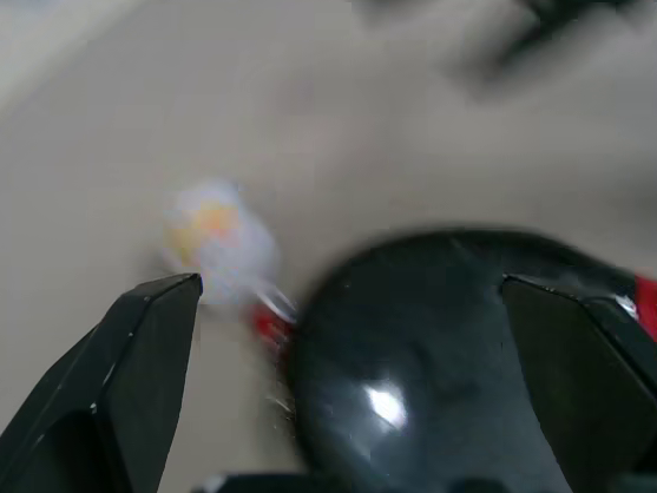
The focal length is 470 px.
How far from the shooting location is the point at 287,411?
21.2 cm

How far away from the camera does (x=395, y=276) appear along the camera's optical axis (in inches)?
10.32

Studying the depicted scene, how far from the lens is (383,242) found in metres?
0.28

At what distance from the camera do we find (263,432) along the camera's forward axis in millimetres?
206

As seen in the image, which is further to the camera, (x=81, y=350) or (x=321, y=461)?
(x=321, y=461)

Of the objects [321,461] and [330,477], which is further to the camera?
[321,461]

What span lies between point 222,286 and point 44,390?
0.19 meters

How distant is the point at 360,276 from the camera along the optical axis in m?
0.26

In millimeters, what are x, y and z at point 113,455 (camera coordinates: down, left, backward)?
(28, 29, -61)

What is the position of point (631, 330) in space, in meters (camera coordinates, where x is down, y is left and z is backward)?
(0.013, -0.046, -0.072)

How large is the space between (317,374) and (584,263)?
15.4cm

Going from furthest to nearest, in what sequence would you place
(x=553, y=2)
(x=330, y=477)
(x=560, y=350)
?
(x=553, y=2) → (x=560, y=350) → (x=330, y=477)

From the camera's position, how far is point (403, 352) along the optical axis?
231 millimetres

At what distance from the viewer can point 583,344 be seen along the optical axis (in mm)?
75

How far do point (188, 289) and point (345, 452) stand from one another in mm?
137

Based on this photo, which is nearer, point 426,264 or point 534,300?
point 534,300

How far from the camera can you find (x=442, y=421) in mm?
207

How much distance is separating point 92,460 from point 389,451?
16.1 centimetres

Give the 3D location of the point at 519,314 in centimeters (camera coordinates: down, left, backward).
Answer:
(1.4, -4.0, -9.8)

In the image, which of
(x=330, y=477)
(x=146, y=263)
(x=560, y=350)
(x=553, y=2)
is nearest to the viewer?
(x=330, y=477)

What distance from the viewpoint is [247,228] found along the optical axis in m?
0.27

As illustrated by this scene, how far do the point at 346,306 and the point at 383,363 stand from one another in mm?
37
